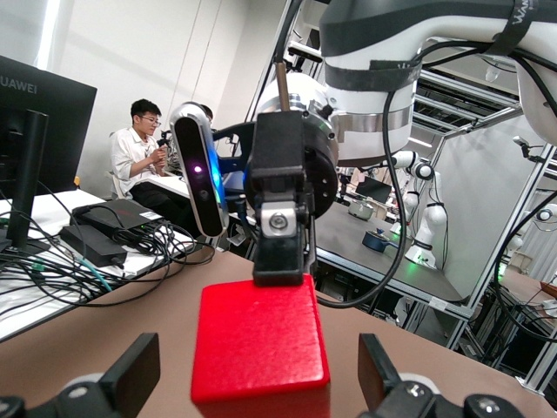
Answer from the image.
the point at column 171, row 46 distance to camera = 131.1 inches
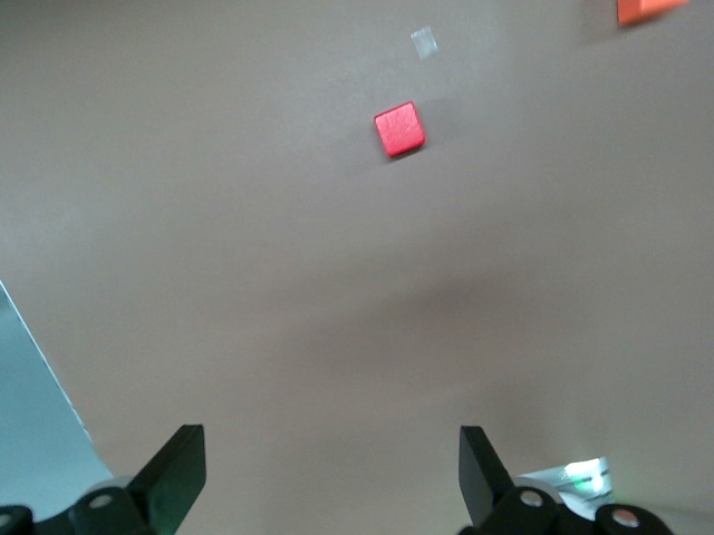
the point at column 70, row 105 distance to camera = 22.0 inches
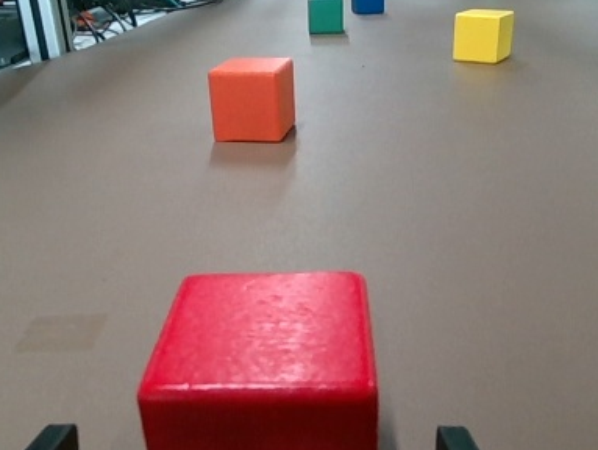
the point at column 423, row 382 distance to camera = 7.6 inches
